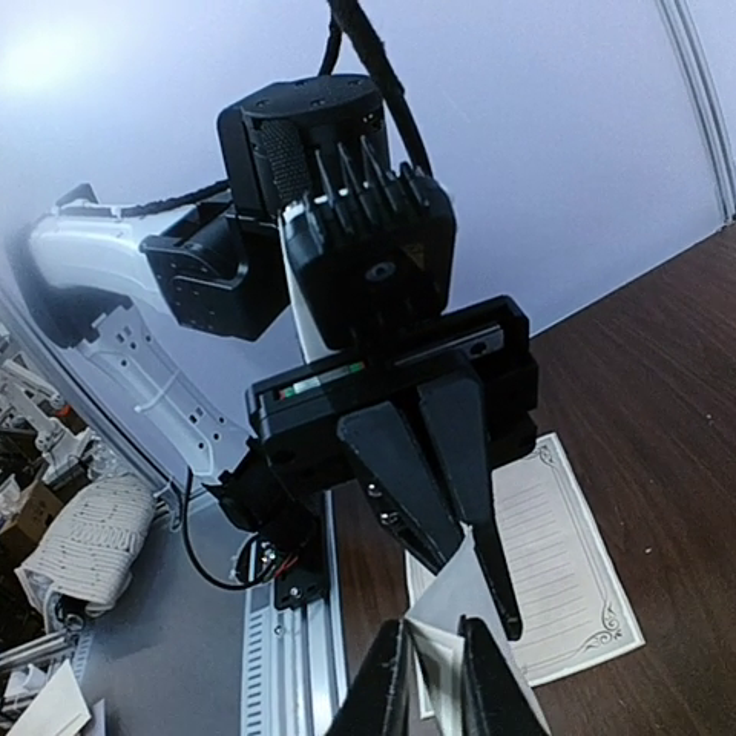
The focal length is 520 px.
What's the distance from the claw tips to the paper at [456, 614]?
0.9 centimetres
